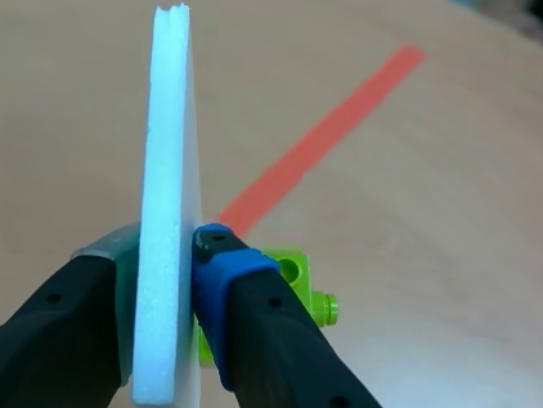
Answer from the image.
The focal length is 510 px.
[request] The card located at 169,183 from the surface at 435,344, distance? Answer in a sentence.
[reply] Measured point to point, the card located at 169,183 and the surface at 435,344 are 0.233 m apart.
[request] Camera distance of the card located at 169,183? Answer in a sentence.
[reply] The camera's distance to the card located at 169,183 comes out to 0.094 m.
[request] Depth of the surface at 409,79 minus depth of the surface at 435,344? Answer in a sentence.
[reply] The depth of the surface at 409,79 minus the depth of the surface at 435,344 comes out to 0.136 m.
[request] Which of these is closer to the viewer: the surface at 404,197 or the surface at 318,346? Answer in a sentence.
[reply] Comparing the surface at 404,197 and the surface at 318,346, the smaller distance from the camera belongs to the surface at 318,346.
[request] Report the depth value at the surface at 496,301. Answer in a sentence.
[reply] Measured from the camera, the surface at 496,301 is 0.307 m away.
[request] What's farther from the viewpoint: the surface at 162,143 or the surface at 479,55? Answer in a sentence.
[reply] Of the surface at 162,143 and the surface at 479,55, the one with the larger depth is the surface at 479,55.
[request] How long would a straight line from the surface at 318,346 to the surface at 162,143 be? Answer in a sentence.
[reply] The surface at 318,346 and the surface at 162,143 are 0.048 m apart.
